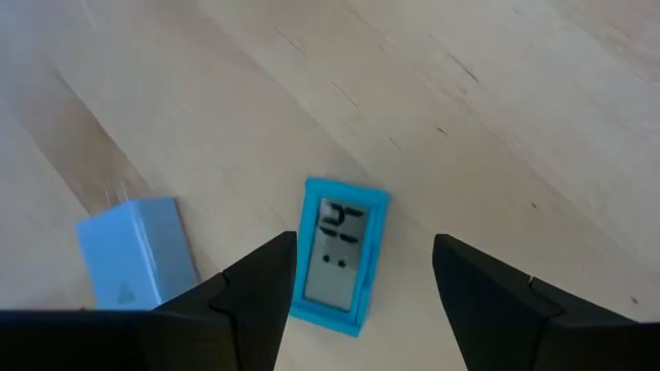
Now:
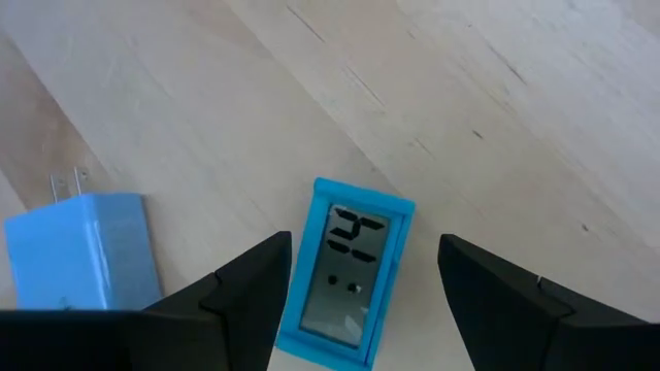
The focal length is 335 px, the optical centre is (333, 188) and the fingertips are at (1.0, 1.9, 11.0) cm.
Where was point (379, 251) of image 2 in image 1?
[361, 233]
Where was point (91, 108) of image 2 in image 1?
[128, 128]
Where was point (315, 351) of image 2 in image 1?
[316, 316]
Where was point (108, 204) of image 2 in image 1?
[149, 207]
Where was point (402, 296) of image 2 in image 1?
[382, 267]
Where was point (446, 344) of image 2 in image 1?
[421, 306]
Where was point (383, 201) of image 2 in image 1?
[362, 194]
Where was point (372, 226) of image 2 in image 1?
[354, 214]
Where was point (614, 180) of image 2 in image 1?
[557, 164]
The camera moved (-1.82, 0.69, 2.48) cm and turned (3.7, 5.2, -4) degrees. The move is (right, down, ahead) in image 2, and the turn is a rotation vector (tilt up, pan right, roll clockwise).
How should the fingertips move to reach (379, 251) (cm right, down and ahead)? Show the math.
Same point in image 1: (361, 233)
Lens distortion: small
Without the rotation = (361, 233) rotated by (-3.7, -5.2, 4) degrees = (327, 256)
Disparity in x = 327 - 379 = -52 px
Pixels from centre = 327 - 333 = -6 px
Depth = (focal length × move right - pixels from centre × move ahead) / disparity = (335 × (-1.82) - (-6) × 2.48) / (-52) = (-609.7 - (-14.88)) / (-52) = -594.82 / (-52) = 11.4 cm
Right of the camera = (x - centre x) × depth / focal length = (379 - 333) × 11.4 / 335 = 1.6 cm
Down from the camera = (y - centre y) × depth / focal length = (251 - 188) × 11.4 / 335 = 2.1 cm
From the fingertips = (right, down, depth) - fingertips = (1.6, 2.1, 11.4) - (1.0, 1.9, 11.0) = (0.6, 0.2, 0.4) cm
Would the fingertips close on that exact spot? yes
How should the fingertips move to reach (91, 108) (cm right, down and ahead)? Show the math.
Same point in image 1: (128, 128)
Lens distortion: small
Without the rotation = (128, 128) rotated by (-3.7, -5.2, 4) degrees = (91, 131)
Disparity in y = 131 - 108 = 23 px
Pixels from centre = 131 - 188 = -57 px
Depth = (focal length × move down - pixels from centre × move ahead) / disparity = (335 × 0.69 - (-57) × 2.48) / 23 = (231.15 - (-141.36)) / 23 = 372.51 / 23 = 16.2 cm
Right of the camera ≈ -11.9 cm
Down from the camera ≈ -3.9 cm
From the fingertips = (right, down, depth) - fingertips = (-11.9, -3.9, 16.2) - (1.0, 1.9, 11.0) = (-12.9, -5.8, 5.2) cm
Would the fingertips close on that exact spot? no
